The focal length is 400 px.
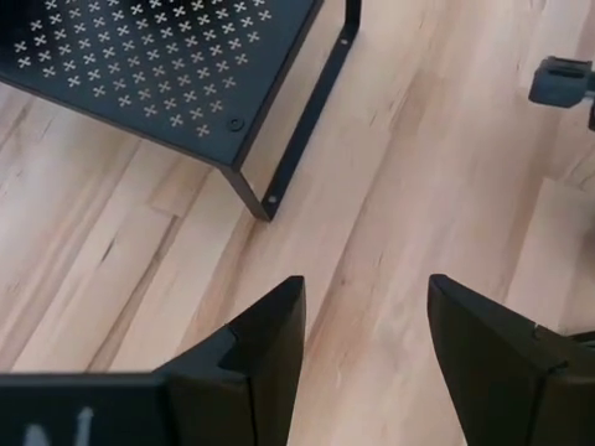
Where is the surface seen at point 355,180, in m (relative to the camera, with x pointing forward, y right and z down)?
(0.348, 0.051, -0.037)

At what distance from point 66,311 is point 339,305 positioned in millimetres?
222

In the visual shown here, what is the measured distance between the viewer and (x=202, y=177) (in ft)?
1.184

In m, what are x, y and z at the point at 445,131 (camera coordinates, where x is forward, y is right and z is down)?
(0.353, 0.134, -0.082)

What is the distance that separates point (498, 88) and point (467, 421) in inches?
14.16

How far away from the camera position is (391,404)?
30.2 cm

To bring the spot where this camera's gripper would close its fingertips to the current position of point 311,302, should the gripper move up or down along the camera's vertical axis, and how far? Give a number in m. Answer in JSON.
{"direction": "down", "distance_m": 0.045}

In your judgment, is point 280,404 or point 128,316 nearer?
point 280,404

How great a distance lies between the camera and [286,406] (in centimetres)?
8.3

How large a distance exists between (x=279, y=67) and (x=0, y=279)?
29.9 centimetres

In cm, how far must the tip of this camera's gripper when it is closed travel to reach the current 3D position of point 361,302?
22.1

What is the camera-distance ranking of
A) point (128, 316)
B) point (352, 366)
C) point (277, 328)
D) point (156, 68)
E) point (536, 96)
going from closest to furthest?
1. point (277, 328)
2. point (156, 68)
3. point (536, 96)
4. point (352, 366)
5. point (128, 316)

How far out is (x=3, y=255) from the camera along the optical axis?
358 millimetres

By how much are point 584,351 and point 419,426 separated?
276 mm

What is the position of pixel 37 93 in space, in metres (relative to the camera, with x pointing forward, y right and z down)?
(0.239, -0.146, -0.073)

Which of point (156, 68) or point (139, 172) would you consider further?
point (139, 172)

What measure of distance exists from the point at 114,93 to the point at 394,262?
0.757 ft

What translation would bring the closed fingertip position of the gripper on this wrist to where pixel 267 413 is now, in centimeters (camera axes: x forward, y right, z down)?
(-3.9, -2.5, 1.3)

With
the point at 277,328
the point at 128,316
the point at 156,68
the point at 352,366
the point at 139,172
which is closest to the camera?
the point at 277,328

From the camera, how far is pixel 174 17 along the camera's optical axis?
0.790 ft

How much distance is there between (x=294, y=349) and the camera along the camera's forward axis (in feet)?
0.294

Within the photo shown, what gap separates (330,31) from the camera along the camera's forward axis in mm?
388

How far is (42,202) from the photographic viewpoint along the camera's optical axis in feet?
1.205

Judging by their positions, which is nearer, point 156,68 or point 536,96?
point 156,68

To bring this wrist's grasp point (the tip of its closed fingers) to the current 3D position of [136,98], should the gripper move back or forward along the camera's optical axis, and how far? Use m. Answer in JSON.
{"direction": "forward", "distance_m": 0.120}

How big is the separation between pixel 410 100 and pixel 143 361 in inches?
12.56

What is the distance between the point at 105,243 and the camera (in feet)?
1.158
